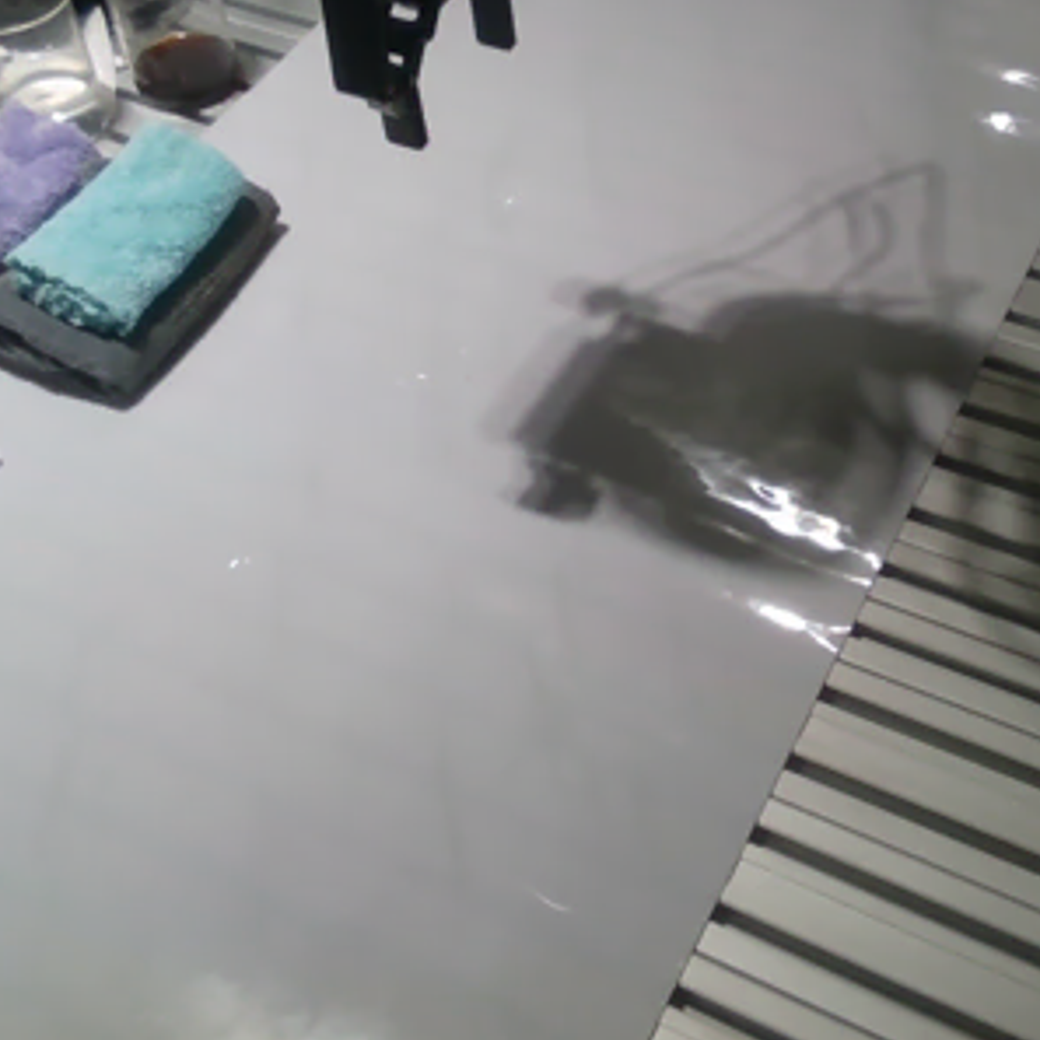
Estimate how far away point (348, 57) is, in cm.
75.8
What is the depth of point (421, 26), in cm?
76.2
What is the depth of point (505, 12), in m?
0.844
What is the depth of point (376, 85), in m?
0.752
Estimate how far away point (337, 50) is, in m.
0.749
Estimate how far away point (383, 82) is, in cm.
75.5
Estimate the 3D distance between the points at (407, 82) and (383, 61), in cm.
2.6
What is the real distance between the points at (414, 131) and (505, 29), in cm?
9.1
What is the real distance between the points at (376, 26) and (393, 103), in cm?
5.3
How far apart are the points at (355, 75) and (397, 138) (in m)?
0.046
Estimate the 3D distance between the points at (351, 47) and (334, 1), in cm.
2.2
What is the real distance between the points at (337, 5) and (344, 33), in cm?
1.4
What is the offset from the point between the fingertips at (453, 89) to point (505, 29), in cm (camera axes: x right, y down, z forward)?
2.6, -3.4, 1.2
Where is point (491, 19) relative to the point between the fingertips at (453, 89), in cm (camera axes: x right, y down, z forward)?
1.9, -3.9, 1.2
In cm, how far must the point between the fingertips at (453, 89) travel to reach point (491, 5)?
4.9
